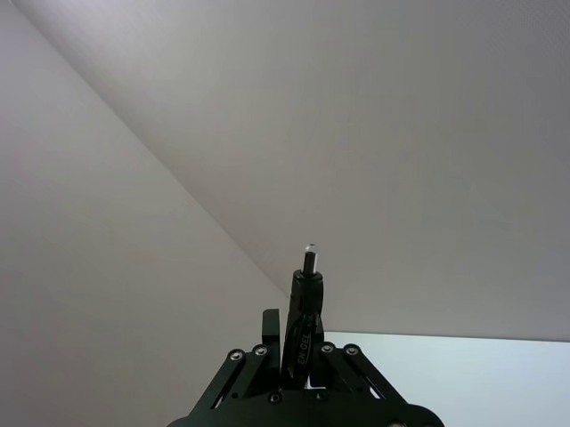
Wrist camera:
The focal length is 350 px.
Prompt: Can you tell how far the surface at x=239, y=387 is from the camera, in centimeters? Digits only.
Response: 12.0

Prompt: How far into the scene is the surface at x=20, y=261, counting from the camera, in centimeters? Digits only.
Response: 64.8

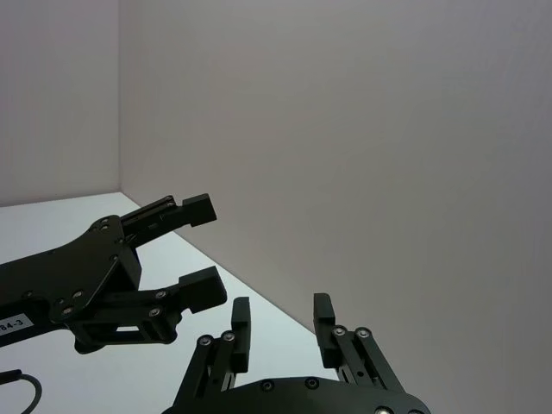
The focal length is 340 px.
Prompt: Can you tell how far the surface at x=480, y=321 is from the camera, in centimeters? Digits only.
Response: 34.6

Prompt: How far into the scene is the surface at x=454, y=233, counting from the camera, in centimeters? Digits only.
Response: 35.0

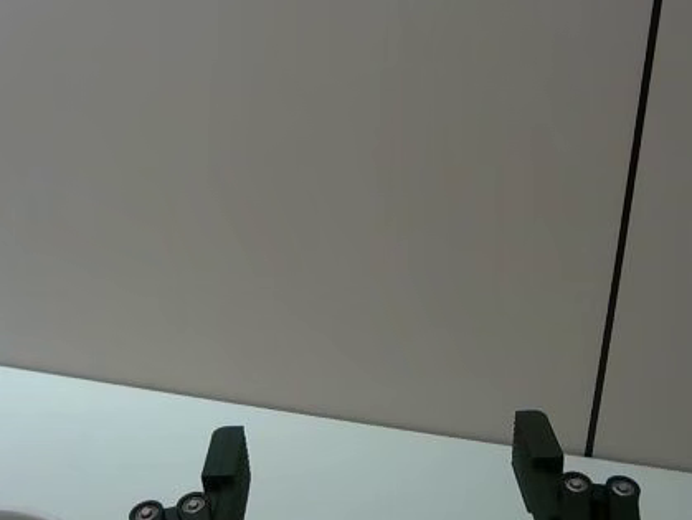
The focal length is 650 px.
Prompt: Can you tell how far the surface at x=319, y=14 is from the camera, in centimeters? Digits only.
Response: 36.5

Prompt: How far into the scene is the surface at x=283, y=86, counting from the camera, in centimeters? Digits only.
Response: 38.7

